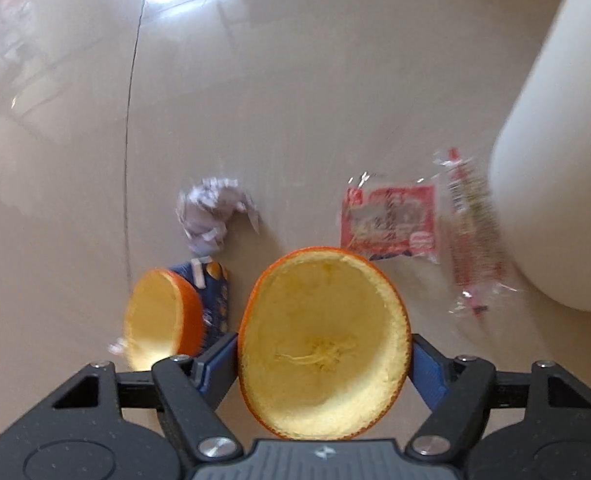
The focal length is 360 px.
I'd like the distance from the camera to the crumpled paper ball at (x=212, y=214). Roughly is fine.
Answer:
Somewhere near 30 cm.
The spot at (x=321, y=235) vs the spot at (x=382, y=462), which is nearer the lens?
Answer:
Closer: the spot at (x=382, y=462)
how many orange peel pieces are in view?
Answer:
Two
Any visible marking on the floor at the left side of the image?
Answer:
Yes, a thin dark line runs down the shiny floor there.
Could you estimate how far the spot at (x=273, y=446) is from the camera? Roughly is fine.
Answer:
Depth: 6 cm.
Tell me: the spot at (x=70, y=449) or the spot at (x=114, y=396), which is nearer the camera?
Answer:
Should be the spot at (x=70, y=449).
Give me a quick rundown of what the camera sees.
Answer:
A gripper holds a hollowed-out orange peel half above a shiny beige floor scattered with wrappers, a crumpled scrap and another piece of peel, with a smooth white object at the right.
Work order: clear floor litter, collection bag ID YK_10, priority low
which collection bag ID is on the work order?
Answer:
YK_10
